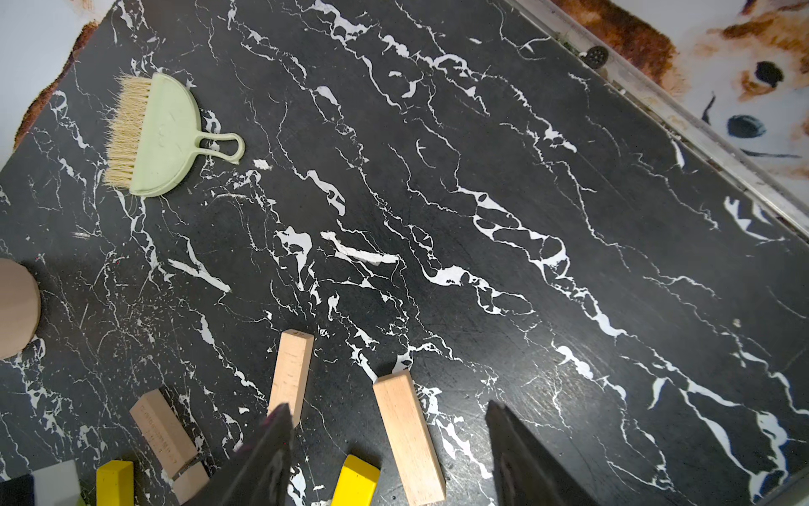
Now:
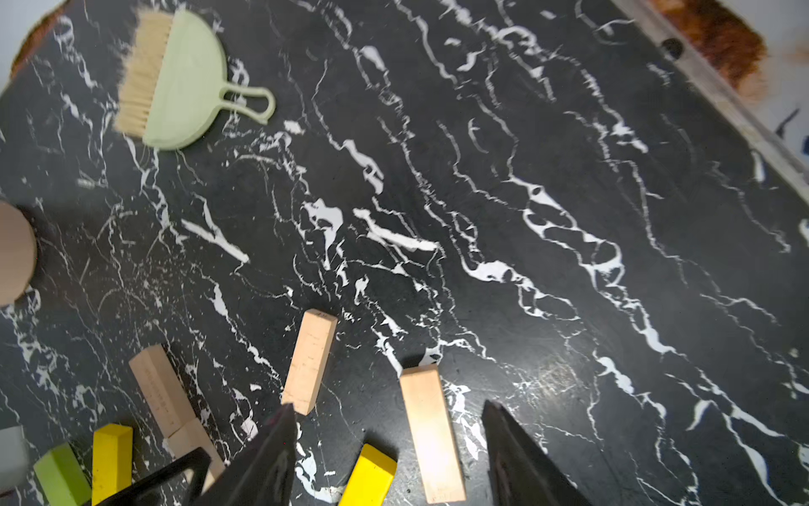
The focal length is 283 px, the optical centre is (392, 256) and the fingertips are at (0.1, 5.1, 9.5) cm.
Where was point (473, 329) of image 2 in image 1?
[439, 332]
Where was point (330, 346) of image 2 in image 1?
[309, 362]
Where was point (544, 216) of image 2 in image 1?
[492, 220]
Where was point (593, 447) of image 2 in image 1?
[562, 435]
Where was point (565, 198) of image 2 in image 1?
[509, 201]
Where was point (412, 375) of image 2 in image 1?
[384, 381]
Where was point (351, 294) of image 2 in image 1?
[325, 311]
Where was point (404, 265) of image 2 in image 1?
[370, 279]
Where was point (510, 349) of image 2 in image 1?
[474, 348]
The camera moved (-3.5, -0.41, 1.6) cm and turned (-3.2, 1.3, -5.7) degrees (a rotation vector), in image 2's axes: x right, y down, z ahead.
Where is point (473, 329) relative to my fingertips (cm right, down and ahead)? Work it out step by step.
Same point in image 1: (439, 332)
Lens distortion: small
Without the rotation = (439, 332) rotated by (3.2, -1.3, 5.7) degrees = (425, 319)
Disparity in x = 425 - 473 = -48 px
Pixels from centre = 425 - 392 = 33 px
Depth = (focal length * move right - pixels from centre * move ahead) / disparity = (283 * (-3.5) - 33 * 1.6) / (-48) = (-990.5 - 52.8) / (-48) = -1043.3 / (-48) = 21.7 cm
Right of the camera ~ 6.2 cm
Down from the camera ~ 5.2 cm
From the fingertips = (right, down, depth) - fingertips = (6.2, 5.2, 21.7) - (0.1, 5.1, 9.5) = (6.1, 0.1, 12.2) cm
Would the fingertips close on that exact spot? no
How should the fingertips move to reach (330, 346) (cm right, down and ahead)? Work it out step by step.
Same point in image 1: (309, 362)
Lens distortion: small
Without the rotation = (309, 362) rotated by (3.2, -1.3, 5.7) degrees = (294, 336)
Disparity in x = 294 - 330 = -36 px
Pixels from centre = 294 - 392 = -98 px
Depth = (focal length * move right - pixels from centre * move ahead) / disparity = (283 * (-3.5) - (-98) * 1.6) / (-36) = (-990.5 - (-156.8)) / (-36) = -833.7 / (-36) = 23.2 cm
Right of the camera ~ -5.0 cm
Down from the camera ~ 6.8 cm
From the fingertips = (right, down, depth) - fingertips = (-5.0, 6.8, 23.2) - (0.1, 5.1, 9.5) = (-5.1, 1.7, 13.7) cm
Would the fingertips close on that exact spot? no
